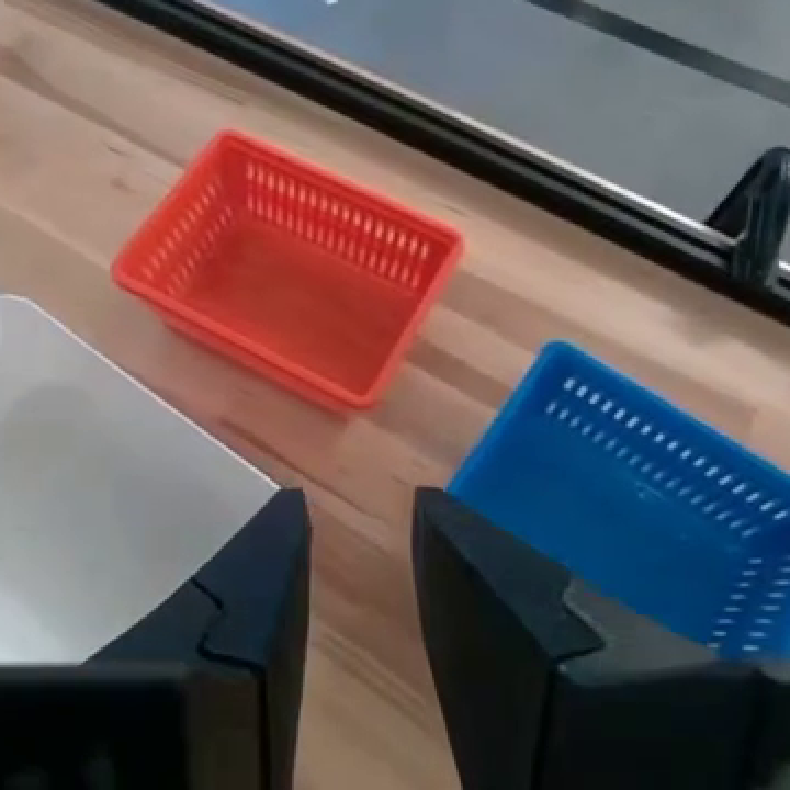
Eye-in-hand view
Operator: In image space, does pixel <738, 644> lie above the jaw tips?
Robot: No.
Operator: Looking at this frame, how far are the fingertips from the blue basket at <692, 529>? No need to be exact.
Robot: Roughly 326 mm.
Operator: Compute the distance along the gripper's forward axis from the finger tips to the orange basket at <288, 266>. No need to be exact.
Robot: Roughly 343 mm.
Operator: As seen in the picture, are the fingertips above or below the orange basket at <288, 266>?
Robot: Below.
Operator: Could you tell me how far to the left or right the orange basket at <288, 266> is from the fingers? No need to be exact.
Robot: Left: 16 mm.
